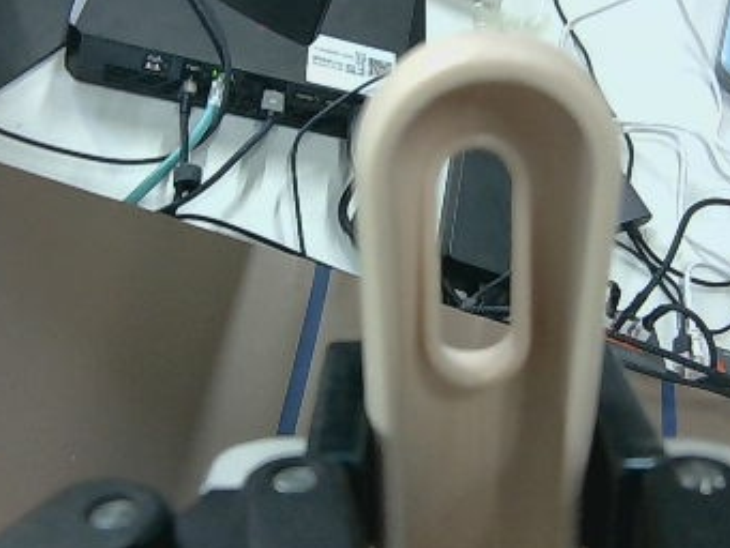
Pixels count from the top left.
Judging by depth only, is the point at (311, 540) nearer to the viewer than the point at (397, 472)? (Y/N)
Y.

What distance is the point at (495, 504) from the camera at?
15.3 cm.

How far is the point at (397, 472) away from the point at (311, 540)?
4.0 cm.

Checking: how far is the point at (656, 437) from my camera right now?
12.8 cm.

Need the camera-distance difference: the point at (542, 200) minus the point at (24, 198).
-48.0 cm.

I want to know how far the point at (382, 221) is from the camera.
12.7 cm.

